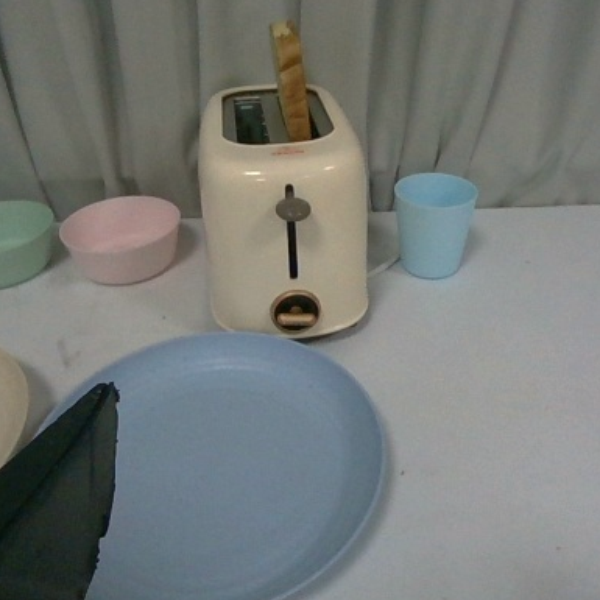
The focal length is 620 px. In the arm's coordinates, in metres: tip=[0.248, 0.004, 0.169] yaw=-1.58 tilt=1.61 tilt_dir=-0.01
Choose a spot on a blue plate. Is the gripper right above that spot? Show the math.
Blue plate: pixel (251, 466)
Going straight down, the gripper lands: below the picture
Error right in the picture ~ -0.046 m
Error up in the picture ~ 0.213 m
Picture right, in the arm's axes = (cos(yaw), sin(yaw)) = (cos(-1.58), sin(-1.58)) = (-0.009, -1.000)
Picture up, in the arm's axes = (-sin(yaw), cos(yaw)) = (1.000, -0.009)
Move = error right * picture right + error up * picture up = -0.046 * (-0.009, -1.000) + 0.213 * (1.000, -0.009) = (0.213, 0.044) m
Target = tip + move = (0.248, 0.004) + (0.213, 0.044) = (0.461, 0.048) m
Distance to move = sqrt(0.213**2 + 0.044**2) = 0.217 m
Lined up (within 0.02 m)? 0.217 >= 0.02, so no
